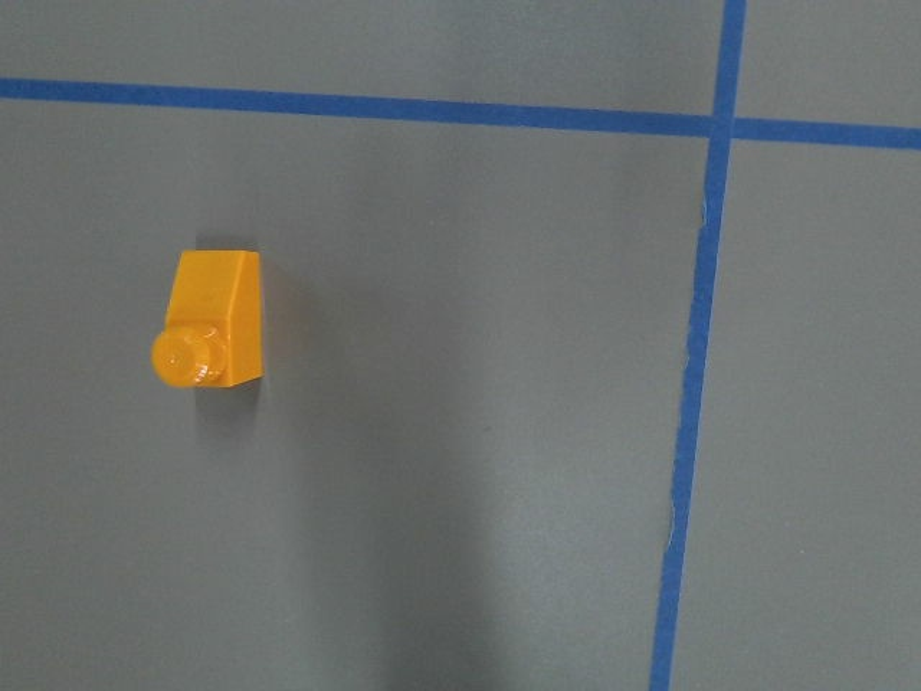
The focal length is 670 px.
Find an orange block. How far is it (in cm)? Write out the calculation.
Pixel: (209, 344)
Opposite edges: (166, 318), (261, 318)
Size in the image = 261 - 166 = 95 px
Actual size ≈ 4.4 cm
Depth = focal length × actual size / size in the image = 670 × 4.4 / 95 = 31.0 cm
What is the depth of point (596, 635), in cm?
34.0
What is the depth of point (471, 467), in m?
0.337
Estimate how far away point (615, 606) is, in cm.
33.8
